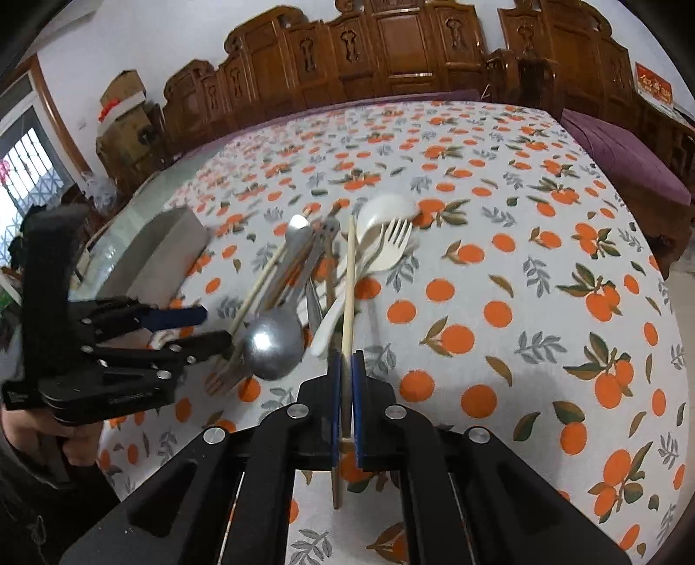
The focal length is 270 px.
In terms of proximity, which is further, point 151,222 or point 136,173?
point 136,173

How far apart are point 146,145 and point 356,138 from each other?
187.4 centimetres

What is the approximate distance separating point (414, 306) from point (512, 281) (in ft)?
0.26

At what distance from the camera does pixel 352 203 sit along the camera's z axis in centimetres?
27.5

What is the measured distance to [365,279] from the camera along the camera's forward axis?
8.15 inches

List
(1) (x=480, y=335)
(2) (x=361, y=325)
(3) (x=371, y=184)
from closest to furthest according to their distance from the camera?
1. (1) (x=480, y=335)
2. (2) (x=361, y=325)
3. (3) (x=371, y=184)

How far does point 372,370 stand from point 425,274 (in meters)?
0.08

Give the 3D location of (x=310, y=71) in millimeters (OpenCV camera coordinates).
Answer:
(-174, -1085, 964)

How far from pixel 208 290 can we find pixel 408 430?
9.76 inches

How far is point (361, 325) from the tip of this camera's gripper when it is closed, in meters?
0.06

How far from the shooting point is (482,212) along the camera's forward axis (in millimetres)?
218

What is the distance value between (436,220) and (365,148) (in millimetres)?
206

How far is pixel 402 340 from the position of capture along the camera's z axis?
168 millimetres

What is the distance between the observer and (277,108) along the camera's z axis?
1.15 meters

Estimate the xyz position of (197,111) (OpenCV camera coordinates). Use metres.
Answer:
(-0.993, -1.216, 1.281)

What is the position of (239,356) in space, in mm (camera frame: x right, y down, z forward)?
(-83, 49, 193)

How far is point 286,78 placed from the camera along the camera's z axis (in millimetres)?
1022

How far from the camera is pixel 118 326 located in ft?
0.47

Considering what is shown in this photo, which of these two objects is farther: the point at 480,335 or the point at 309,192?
the point at 309,192

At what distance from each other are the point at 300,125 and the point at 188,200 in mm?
313

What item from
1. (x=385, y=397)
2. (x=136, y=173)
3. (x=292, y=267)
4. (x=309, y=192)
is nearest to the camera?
(x=385, y=397)

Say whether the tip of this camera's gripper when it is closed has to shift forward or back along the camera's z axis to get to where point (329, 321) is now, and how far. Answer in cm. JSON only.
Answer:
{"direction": "forward", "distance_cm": 4.3}

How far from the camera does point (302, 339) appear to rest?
18.6 centimetres

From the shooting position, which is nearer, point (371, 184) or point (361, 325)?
point (361, 325)

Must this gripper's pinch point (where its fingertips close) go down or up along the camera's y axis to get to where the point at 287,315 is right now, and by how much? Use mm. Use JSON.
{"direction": "up", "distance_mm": 20}

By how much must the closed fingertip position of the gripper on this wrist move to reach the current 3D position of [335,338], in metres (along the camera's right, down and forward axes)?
(-0.008, -0.006, 0.050)

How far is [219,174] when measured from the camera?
1.584 feet
